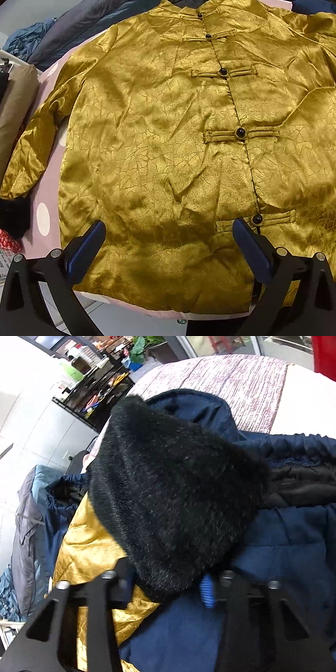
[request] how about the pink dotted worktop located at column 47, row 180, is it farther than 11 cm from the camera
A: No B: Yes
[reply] B: Yes
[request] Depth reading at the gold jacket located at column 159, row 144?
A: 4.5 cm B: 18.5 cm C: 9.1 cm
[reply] B: 18.5 cm
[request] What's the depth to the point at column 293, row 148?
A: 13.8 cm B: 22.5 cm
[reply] A: 13.8 cm
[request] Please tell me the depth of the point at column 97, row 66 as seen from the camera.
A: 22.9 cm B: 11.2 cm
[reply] A: 22.9 cm
